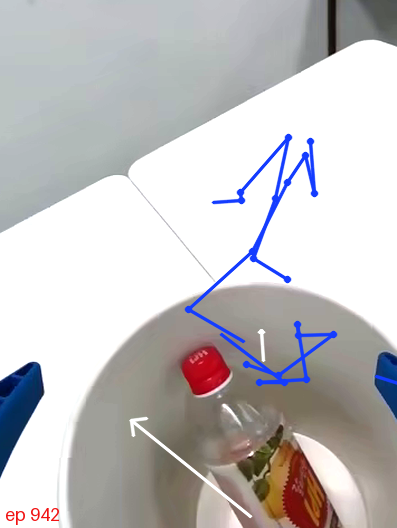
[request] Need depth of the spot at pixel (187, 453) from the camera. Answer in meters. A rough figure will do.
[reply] 0.39 m
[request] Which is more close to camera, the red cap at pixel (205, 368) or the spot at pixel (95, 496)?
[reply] the spot at pixel (95, 496)
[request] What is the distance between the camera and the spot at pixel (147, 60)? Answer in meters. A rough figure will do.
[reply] 1.56 m
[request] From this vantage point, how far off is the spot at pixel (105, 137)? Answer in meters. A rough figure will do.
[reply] 1.65 m
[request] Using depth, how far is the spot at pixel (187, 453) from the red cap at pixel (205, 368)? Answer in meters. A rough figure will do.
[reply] 0.11 m
